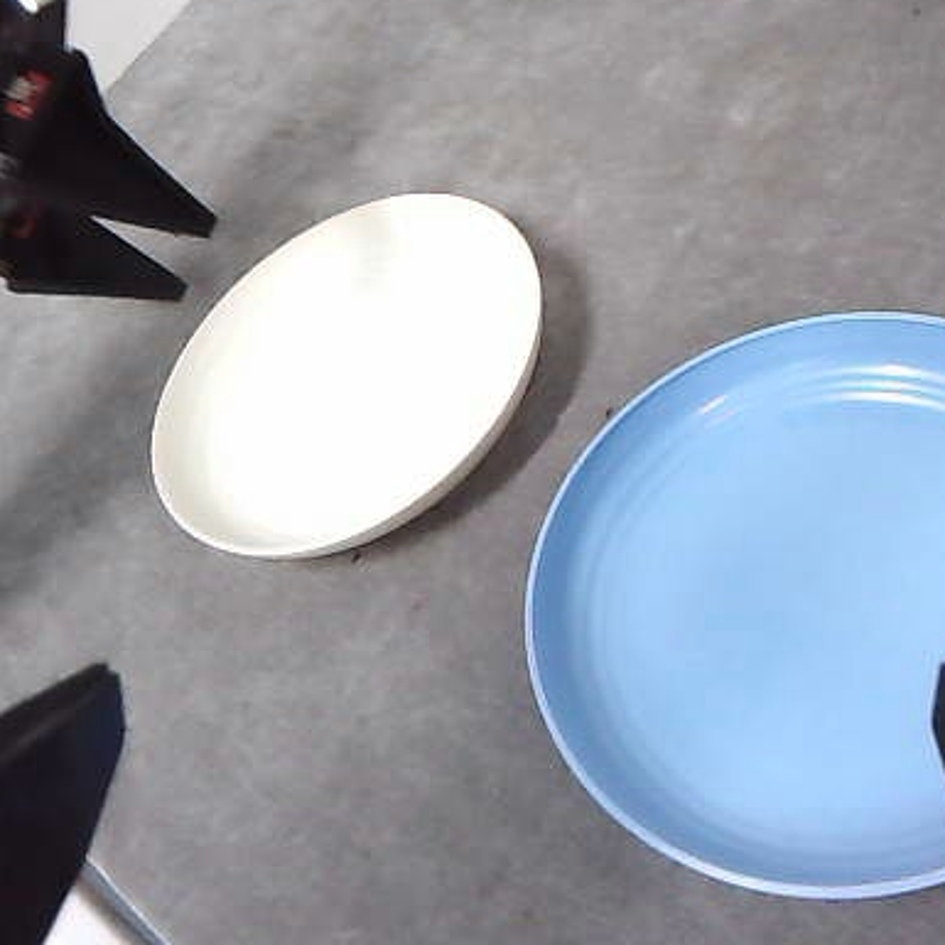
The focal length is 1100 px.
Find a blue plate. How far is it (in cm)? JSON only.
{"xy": [852, 592], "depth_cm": 35.8}
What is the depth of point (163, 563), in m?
0.512
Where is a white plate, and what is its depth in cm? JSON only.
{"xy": [349, 366], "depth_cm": 52.8}
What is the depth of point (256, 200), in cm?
65.2
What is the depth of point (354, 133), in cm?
64.8
